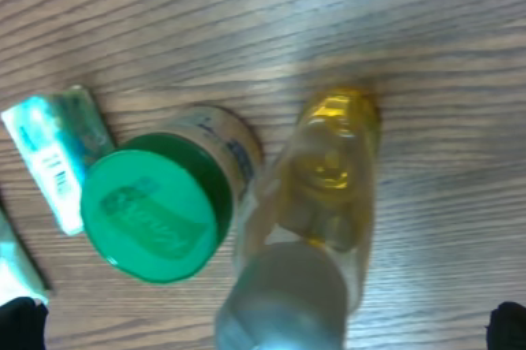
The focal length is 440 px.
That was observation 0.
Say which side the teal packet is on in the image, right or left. Left
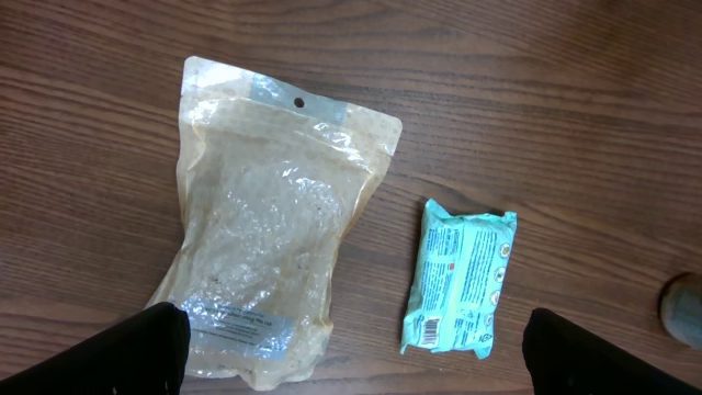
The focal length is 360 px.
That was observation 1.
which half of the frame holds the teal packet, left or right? Right
